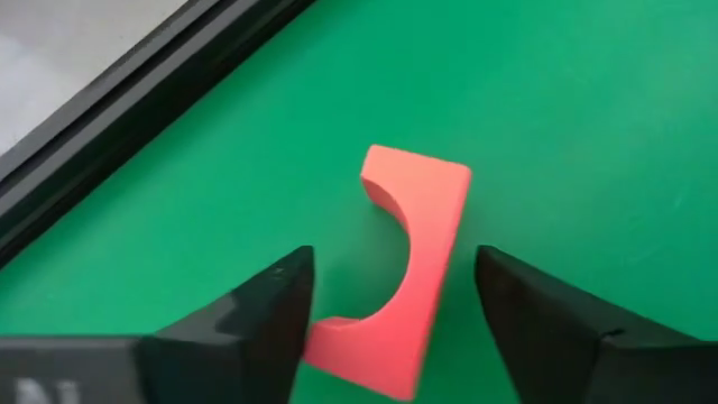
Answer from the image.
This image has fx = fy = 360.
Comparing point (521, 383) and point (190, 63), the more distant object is point (190, 63).
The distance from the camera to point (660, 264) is 107 mm.
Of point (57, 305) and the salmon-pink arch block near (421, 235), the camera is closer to the salmon-pink arch block near (421, 235).
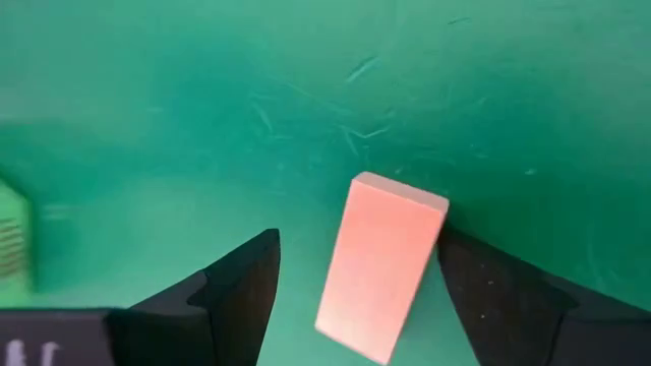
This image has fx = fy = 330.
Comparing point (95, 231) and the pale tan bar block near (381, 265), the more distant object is point (95, 231).
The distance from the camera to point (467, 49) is 100 mm.
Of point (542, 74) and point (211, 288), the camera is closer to point (211, 288).
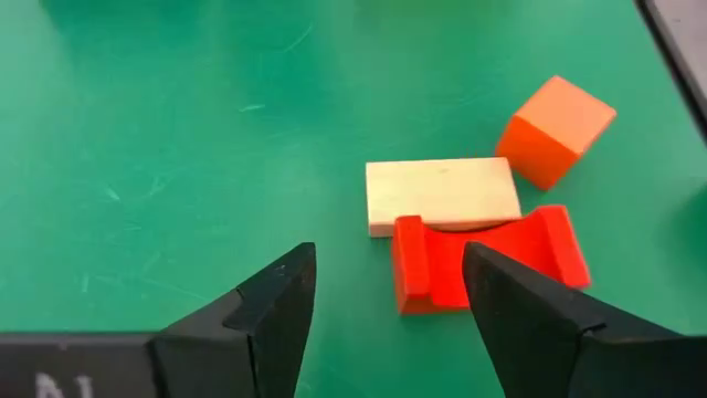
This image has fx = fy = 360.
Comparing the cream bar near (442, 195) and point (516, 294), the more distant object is the cream bar near (442, 195).
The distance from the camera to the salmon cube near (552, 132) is 137 mm.
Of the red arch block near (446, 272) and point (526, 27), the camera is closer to the red arch block near (446, 272).
